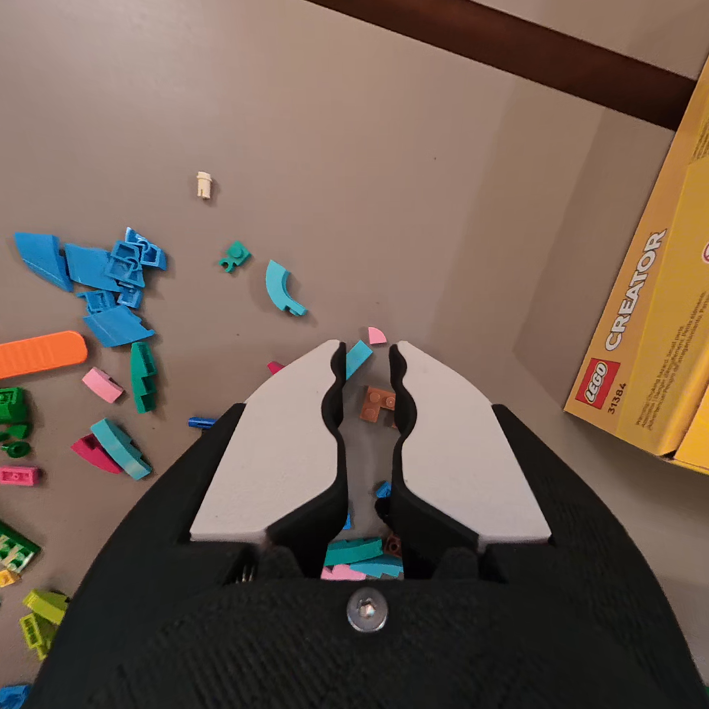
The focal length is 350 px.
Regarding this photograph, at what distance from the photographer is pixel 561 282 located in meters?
0.157

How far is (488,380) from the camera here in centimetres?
16.3

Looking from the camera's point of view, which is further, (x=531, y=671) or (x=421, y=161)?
(x=421, y=161)

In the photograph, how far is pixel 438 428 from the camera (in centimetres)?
8.5

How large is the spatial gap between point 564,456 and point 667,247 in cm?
10.0

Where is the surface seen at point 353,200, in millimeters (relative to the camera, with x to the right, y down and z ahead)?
(1, -68, 158)

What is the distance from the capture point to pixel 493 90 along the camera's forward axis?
15.0 cm

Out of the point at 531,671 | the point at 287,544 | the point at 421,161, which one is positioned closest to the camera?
the point at 531,671

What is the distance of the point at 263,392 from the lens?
10.0 centimetres

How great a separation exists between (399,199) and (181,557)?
151 millimetres

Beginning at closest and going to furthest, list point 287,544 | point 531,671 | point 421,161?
1. point 531,671
2. point 287,544
3. point 421,161

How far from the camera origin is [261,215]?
162 millimetres

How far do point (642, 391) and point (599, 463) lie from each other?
0.212ft

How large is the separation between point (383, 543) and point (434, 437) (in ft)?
0.388

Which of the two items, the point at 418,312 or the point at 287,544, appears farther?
the point at 418,312

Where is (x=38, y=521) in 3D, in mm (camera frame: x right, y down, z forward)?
(-160, 86, 184)

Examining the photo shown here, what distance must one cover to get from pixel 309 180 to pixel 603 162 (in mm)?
129

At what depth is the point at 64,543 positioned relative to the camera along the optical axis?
184 millimetres

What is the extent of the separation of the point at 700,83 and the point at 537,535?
7.85 inches

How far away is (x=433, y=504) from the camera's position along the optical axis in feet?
0.219

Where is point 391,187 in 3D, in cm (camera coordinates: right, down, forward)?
(1.8, -7.3, 15.7)

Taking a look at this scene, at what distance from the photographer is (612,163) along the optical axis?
0.491 feet
